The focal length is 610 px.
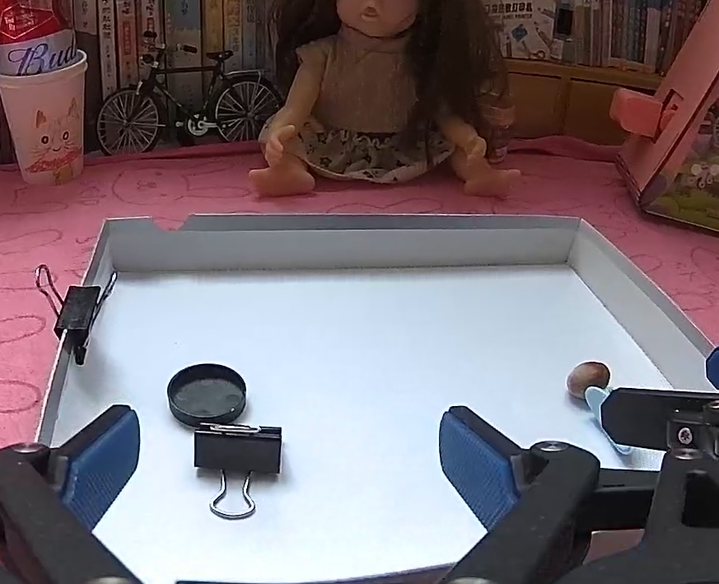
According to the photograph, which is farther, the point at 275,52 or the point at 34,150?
the point at 275,52

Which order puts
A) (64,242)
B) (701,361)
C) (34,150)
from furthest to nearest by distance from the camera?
(34,150), (64,242), (701,361)

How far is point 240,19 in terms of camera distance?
0.516 meters

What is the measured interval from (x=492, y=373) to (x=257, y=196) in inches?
9.46

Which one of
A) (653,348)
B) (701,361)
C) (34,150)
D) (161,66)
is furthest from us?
(161,66)

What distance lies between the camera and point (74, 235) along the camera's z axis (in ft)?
1.241

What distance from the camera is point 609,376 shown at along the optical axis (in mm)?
284

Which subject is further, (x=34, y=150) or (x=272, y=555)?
(x=34, y=150)

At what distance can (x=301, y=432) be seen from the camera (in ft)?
0.818

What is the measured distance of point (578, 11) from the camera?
23.05 inches

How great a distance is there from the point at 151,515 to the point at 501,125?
1.528 feet

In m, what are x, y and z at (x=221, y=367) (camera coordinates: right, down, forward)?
(-0.060, 0.034, 0.265)

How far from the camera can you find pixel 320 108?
19.25 inches

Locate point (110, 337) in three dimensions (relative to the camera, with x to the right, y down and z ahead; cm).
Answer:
(-12.1, 2.3, 28.2)

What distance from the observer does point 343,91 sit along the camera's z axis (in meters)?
0.477

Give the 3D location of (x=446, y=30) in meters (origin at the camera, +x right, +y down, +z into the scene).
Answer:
(0.071, -0.201, 0.444)

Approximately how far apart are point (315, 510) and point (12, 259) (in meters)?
0.258

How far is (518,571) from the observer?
0.067 metres

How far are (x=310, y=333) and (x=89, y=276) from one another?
0.371ft

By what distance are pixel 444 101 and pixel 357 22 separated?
3.83 inches

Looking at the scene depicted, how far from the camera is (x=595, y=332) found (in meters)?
0.335

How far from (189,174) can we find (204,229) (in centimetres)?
16.5

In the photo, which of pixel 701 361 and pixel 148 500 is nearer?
pixel 148 500
